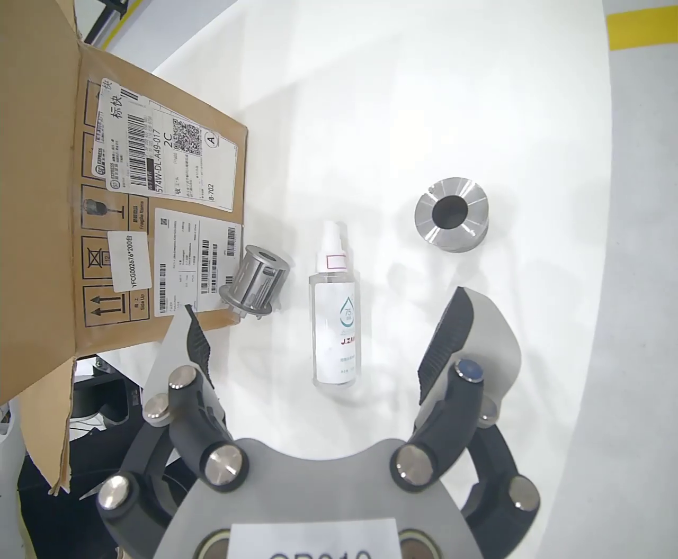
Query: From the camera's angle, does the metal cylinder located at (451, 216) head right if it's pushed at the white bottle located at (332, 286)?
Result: No.
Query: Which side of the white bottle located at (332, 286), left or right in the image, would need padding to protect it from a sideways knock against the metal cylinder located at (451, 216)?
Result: Right.
